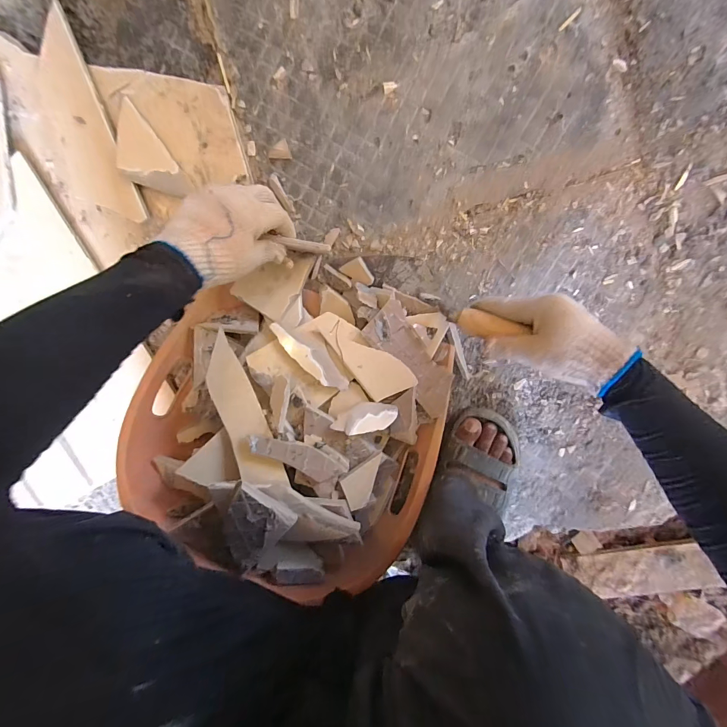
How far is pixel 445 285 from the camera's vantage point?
1.613 feet

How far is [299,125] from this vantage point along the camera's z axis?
47.2cm

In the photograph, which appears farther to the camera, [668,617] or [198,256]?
[668,617]

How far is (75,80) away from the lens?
481 millimetres

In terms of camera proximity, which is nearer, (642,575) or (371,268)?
(371,268)

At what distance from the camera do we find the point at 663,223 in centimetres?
44.4

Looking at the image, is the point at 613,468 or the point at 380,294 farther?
the point at 613,468

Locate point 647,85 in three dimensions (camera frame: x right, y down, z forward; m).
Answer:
(0.347, -0.341, 0.415)

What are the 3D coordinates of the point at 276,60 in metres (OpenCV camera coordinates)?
(-0.120, -0.417, 0.460)

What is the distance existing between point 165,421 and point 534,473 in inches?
21.84

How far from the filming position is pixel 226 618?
33.1 centimetres

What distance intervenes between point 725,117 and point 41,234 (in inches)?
37.33

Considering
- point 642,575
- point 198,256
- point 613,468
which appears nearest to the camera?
point 198,256

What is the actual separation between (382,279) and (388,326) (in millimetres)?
75

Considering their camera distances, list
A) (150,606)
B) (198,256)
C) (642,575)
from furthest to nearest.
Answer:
(642,575) > (198,256) > (150,606)

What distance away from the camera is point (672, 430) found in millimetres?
325

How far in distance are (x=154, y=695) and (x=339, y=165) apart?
584 millimetres

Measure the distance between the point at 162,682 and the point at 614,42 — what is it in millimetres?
801

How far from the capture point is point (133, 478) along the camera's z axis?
455mm

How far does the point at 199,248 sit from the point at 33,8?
0.55m

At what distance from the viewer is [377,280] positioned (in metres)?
0.48

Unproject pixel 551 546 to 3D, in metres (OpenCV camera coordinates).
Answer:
(0.336, 0.326, 0.628)

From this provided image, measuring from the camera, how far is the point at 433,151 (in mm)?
458
